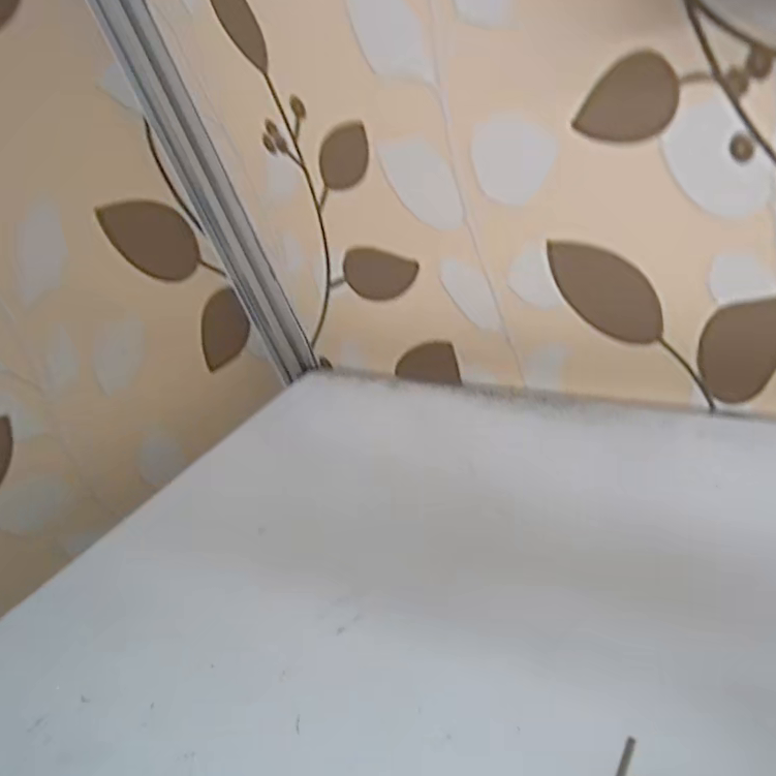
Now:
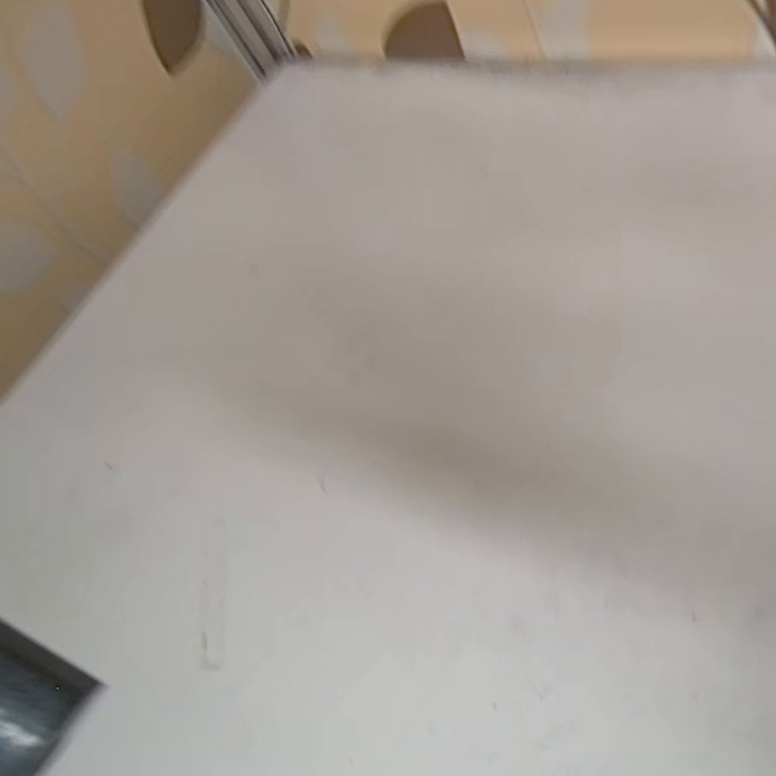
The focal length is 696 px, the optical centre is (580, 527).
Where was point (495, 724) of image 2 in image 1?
out of view
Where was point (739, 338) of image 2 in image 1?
[679, 617]
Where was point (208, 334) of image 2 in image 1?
[206, 582]
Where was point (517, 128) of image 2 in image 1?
[500, 439]
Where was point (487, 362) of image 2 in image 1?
[463, 622]
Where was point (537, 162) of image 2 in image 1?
[516, 466]
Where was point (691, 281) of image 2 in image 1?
[640, 568]
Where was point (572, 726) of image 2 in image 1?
out of view
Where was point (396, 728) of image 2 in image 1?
out of view
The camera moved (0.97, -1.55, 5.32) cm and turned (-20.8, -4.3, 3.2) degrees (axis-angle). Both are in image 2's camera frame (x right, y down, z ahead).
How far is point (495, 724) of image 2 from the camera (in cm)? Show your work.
Match in image 1: out of view, so can't triangulate
Depth ≈ 29.8 cm
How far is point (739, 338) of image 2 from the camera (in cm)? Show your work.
Match in image 1: (679, 617)
Lens distortion: small, but non-square pixels can throw off triangulation
Depth ≈ 34.9 cm
